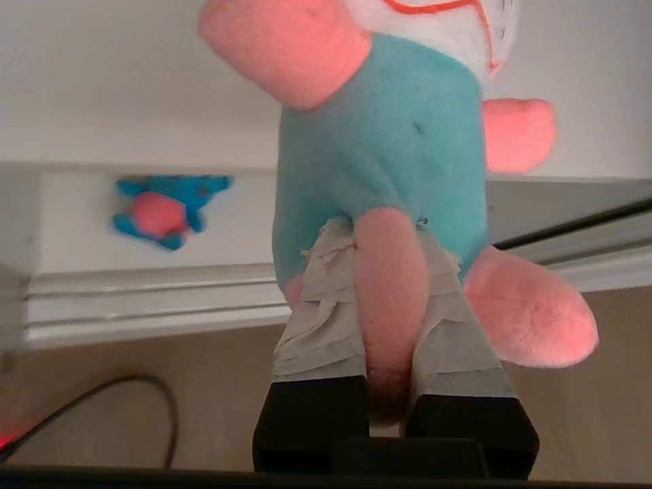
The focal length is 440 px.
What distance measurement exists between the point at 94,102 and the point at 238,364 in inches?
23.68

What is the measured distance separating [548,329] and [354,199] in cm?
7.0

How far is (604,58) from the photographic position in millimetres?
540

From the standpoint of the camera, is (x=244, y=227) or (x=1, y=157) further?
(x=244, y=227)

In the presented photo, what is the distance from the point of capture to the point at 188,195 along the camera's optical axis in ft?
2.43

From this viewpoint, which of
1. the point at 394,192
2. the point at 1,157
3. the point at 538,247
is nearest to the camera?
the point at 394,192

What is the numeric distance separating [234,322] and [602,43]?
2.204ft

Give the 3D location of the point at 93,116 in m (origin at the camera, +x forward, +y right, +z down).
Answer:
(0.313, -0.164, -0.090)

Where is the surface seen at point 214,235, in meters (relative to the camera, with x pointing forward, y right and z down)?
(0.770, -0.194, -0.016)

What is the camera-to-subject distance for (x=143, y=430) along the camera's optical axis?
74.0cm

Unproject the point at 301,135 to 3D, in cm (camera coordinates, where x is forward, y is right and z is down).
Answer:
(13.9, -0.8, -3.4)

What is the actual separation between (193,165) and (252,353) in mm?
574

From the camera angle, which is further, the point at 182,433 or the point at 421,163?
the point at 182,433

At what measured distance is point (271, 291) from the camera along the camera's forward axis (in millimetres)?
799

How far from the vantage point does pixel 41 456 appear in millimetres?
688

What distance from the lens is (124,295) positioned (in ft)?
2.35

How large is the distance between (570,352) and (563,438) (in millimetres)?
1115

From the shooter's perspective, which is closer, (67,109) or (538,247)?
(67,109)

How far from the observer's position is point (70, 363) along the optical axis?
728mm

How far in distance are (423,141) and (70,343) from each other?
0.73m

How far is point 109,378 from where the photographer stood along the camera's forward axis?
2.441 feet

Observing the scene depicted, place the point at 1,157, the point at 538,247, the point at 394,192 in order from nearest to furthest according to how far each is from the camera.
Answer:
the point at 394,192, the point at 1,157, the point at 538,247

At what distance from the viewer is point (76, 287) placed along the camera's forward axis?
2.262 feet
